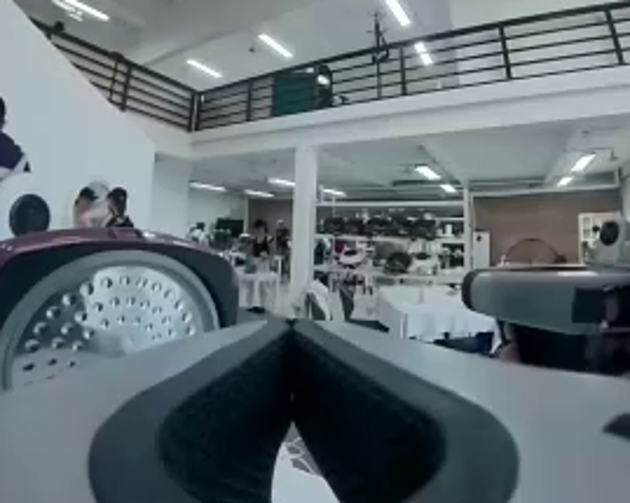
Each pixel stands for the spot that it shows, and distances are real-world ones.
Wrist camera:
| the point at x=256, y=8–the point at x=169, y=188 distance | 4.0 m |
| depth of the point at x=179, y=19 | 6.0 m |
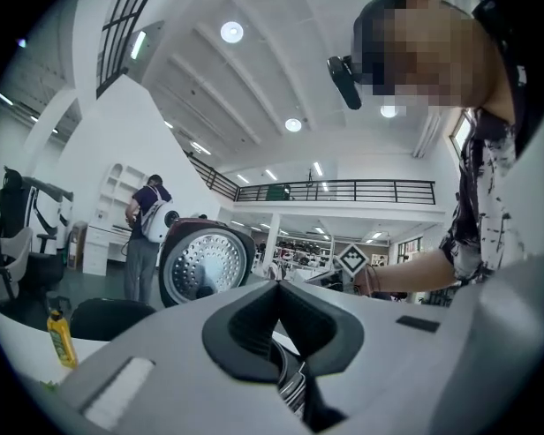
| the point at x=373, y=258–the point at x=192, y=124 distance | 11.9 m |
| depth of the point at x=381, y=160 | 3.6 m |
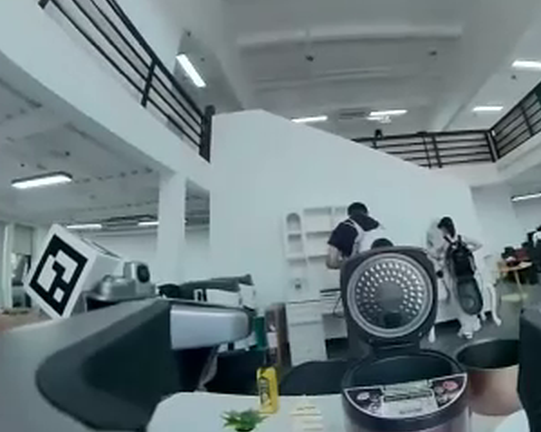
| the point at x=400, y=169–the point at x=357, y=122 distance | 5.1 m |
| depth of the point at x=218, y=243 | 4.1 m |
